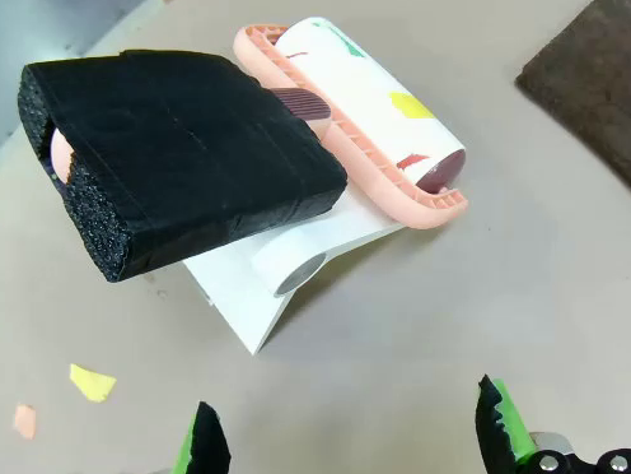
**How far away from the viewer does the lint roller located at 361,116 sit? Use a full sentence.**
The lint roller located at 361,116 sits 0.194 meters from the camera.

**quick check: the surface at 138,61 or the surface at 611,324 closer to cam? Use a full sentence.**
In this photo, of the surface at 138,61 and the surface at 611,324, the one closer to the camera is the surface at 138,61.

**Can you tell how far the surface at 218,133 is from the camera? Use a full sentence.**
Measured from the camera, the surface at 218,133 is 0.134 meters away.

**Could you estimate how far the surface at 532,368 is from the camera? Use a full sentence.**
The surface at 532,368 sits 0.218 meters from the camera.

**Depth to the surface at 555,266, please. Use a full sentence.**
From the lens, the surface at 555,266 is about 0.228 meters away.

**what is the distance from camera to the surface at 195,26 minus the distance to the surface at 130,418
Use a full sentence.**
How much farther the surface at 195,26 is than the surface at 130,418 from the camera: 0.054 meters.

